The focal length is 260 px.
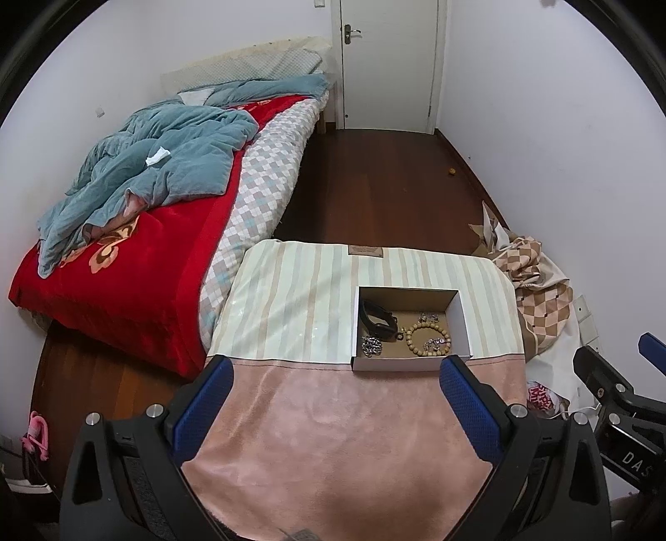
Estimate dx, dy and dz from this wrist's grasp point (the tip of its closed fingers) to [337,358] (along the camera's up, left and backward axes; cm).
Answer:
(-9.0, -0.5, -27.8)

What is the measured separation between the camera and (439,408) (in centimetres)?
34.7

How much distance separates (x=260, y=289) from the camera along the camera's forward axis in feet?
1.603

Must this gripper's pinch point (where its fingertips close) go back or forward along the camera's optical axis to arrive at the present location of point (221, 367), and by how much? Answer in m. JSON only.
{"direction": "back", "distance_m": 0.031}

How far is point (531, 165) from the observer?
833 mm

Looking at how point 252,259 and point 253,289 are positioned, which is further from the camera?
point 252,259

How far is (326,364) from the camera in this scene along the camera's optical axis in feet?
1.318

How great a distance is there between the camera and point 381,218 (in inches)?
50.67

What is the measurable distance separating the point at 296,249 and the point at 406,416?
1.304 feet

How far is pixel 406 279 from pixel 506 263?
0.508 metres

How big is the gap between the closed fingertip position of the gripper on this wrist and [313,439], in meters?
0.283

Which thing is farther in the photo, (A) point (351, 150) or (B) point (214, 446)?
(A) point (351, 150)

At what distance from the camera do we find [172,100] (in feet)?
3.932

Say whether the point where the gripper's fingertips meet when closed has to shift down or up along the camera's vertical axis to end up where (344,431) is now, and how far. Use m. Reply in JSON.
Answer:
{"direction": "down", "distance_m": 0.188}

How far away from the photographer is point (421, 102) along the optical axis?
1.765 meters

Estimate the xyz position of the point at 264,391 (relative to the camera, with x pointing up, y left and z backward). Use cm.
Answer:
(-17.4, 11.2, -37.2)

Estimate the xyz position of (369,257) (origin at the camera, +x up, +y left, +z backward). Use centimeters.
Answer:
(5.2, -7.1, -52.9)

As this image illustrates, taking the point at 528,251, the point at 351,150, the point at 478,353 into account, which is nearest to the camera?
the point at 478,353

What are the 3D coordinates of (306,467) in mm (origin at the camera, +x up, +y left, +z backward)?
(-271, 41, -302)

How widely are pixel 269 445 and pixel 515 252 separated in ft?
3.011

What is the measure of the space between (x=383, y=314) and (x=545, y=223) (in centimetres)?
96.6

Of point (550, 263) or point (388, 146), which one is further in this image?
point (388, 146)

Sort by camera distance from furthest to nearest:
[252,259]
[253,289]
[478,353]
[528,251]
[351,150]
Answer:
1. [351,150]
2. [528,251]
3. [252,259]
4. [253,289]
5. [478,353]

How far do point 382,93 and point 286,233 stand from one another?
63.91 inches

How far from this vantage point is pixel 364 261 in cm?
52.2

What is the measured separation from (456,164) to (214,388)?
6.921 ft

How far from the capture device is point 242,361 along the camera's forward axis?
0.401 meters
